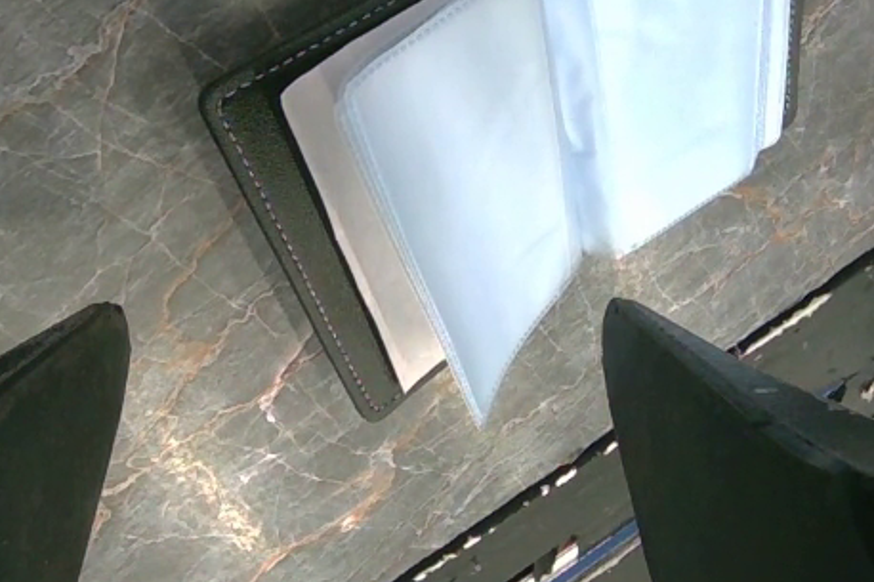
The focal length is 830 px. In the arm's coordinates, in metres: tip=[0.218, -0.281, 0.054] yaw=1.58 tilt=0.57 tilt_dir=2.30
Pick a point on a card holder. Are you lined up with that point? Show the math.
Card holder: at (434, 182)
Going straight down, the gripper lands at: (294, 230)
Gap right in the picture ≈ 0.028 m
Gap up in the picture ≈ 0.009 m
Picture right, in the arm's axes = (cos(yaw), sin(yaw)) = (cos(1.58), sin(1.58)) = (-0.009, 1.000)
Picture up, in the arm's axes = (-sin(yaw), cos(yaw)) = (-1.000, -0.009)
Move = gap right · picture right + gap up · picture up = 0.028 · (-0.009, 1.000) + 0.009 · (-1.000, -0.009) = (-0.009, 0.028) m
Target = tip + move = (0.218, -0.281) + (-0.009, 0.028) = (0.209, -0.253) m
Length of the move = √((-0.009)² + 0.028²) = 0.029 m
Lined up (within 0.02 m)? 0.029 ≥ 0.02, so no
